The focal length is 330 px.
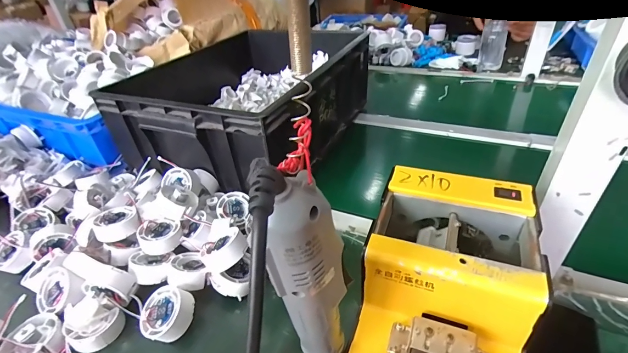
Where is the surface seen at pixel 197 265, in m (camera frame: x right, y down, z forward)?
(-0.145, 0.112, 0.410)

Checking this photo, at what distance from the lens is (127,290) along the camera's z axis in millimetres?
385

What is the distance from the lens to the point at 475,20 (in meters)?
1.091

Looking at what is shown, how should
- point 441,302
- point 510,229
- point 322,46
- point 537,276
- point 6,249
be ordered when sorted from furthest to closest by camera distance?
point 322,46 > point 6,249 > point 510,229 > point 441,302 > point 537,276

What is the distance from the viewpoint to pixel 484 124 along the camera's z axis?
1023 millimetres

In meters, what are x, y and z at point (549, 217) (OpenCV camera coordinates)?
(0.231, 0.040, 0.321)

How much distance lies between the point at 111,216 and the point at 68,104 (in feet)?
1.195

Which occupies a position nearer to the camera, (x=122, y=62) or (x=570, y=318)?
(x=570, y=318)

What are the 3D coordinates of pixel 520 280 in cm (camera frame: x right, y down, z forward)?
(13.9, 7.0, 22.0)

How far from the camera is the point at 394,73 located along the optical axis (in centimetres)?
104.2

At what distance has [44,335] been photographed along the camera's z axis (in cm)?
36.6

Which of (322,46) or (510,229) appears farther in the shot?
(322,46)

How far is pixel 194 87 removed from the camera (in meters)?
0.807

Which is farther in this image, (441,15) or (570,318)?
(441,15)

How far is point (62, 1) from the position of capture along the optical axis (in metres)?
1.490

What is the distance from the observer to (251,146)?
46.0 centimetres

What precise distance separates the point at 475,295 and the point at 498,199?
98 mm

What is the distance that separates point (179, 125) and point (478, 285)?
41.6 cm

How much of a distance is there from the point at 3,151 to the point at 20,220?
0.653 ft

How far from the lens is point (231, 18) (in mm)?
852

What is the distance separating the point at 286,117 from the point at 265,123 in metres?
0.057

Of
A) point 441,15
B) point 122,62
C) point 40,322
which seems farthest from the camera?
point 441,15

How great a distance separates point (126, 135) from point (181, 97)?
0.252 m
